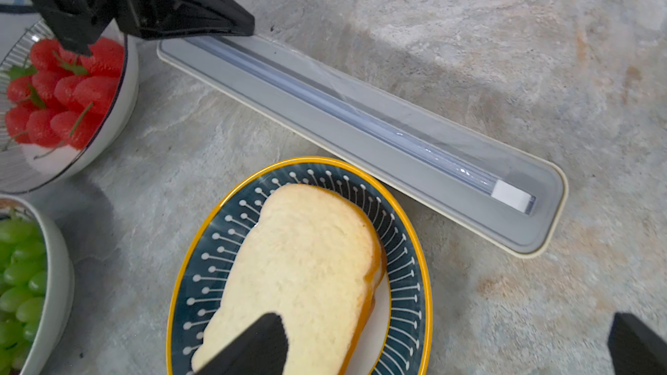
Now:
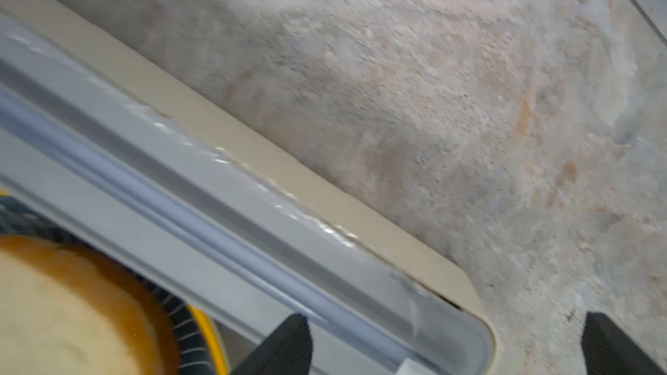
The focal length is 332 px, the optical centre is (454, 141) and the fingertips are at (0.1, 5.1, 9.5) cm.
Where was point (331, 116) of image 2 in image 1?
[446, 92]
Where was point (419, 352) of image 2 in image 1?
[508, 181]
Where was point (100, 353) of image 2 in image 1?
[350, 228]
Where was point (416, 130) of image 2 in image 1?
[503, 83]
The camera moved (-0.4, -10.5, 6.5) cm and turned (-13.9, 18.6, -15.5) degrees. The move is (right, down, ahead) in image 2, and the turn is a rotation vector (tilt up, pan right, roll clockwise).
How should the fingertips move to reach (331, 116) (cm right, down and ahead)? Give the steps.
Match in image 1: (446, 92)
Lens distortion: small
With the camera's turn undone = (446, 92) rotated by (13.9, -18.6, 15.5) degrees = (357, -17)
Shift in y = -17 - 116 = -133 px
Pixels from centre = -17 - 141 = -158 px
Depth = (focal length * move down - pixels from centre * move ahead) / shift = (332 * (-10.5) - (-158) * 6.5) / (-133) = (-3486 - (-1027)) / (-133) = -2459 / (-133) = 18.5 cm
Right of the camera = (x - centre x) * depth / focal length = (331 - 454) * 18.5 / 332 = -6.9 cm
Down from the camera = (y - centre y) * depth / focal length = (116 - 141) * 18.5 / 332 = -1.4 cm
From the fingertips = (right, down, depth) - fingertips = (-6.9, -1.4, 18.5) - (0.1, 5.1, 9.5) = (-7.0, -6.5, 9.0) cm
Would closing now pinch that exact spot? no
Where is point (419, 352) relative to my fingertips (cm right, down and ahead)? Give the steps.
Match in image 1: (508, 181)
Lens distortion: small
With the camera's turn undone = (508, 181) rotated by (13.9, -18.6, 15.5) degrees = (398, 99)
Shift in y = 99 - 352 = -253 px
Pixels from centre = 99 - 141 = -42 px
Depth = (focal length * move down - pixels from centre * move ahead) / shift = (332 * (-10.5) - (-42) * 6.5) / (-253) = (-3486 - (-273)) / (-253) = -3213 / (-253) = 12.7 cm
Right of the camera: about -1.3 cm
Down from the camera: about 7.5 cm
From the fingertips = (right, down, depth) - fingertips = (-1.3, 7.5, 12.7) - (0.1, 5.1, 9.5) = (-1.4, 2.4, 3.2) cm
Would closing now pinch that exact spot? no
